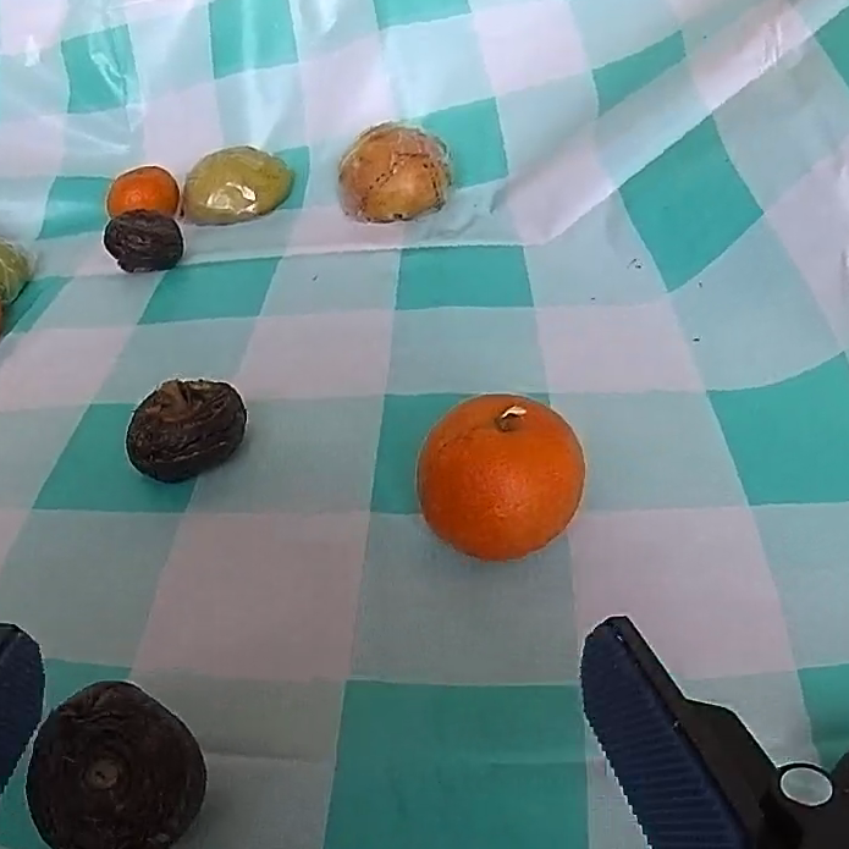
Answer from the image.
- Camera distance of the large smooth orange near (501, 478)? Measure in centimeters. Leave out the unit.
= 17.8
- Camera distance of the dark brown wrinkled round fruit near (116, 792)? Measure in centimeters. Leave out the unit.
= 13.7
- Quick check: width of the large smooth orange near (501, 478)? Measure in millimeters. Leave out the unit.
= 43
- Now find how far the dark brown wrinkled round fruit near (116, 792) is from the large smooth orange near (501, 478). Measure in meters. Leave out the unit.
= 0.113
